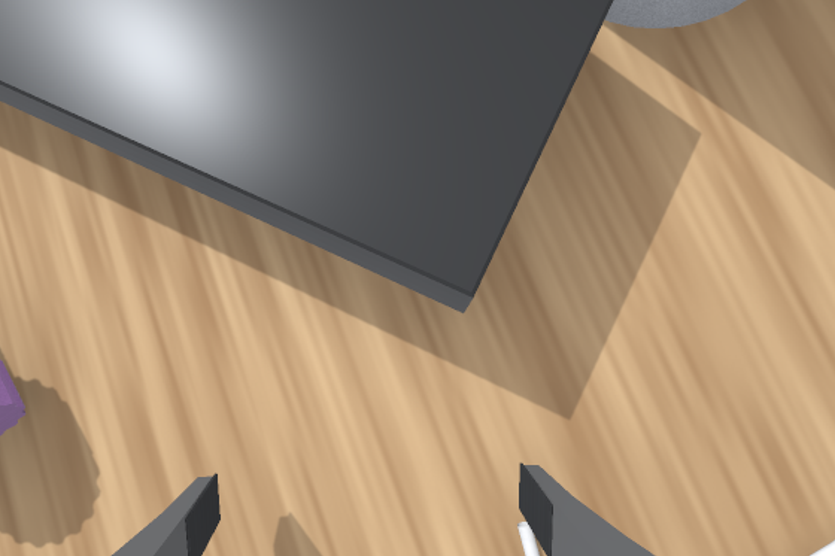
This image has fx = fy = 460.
In the image, to point at the box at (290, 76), up or down for the end effector?
Up.
how do i move the hand so it points straight at the point at (70, 5), left/right and up/down
Measure in millimetres.
70 millimetres left / 117 millimetres up.
Work out how far left or right the box is from the claw. Measure in millimetres.
17 millimetres left.
Along the approach direction, how far is the point at (70, 5) past the fingertips in millimetres?
Approximately 12 millimetres.
From the jaws, how far left or right is the point at (716, 289) in millimetres?
90 millimetres right.
In a straight line, how far is the point at (555, 273) from the fingertips in millimetres?
Approximately 75 millimetres.
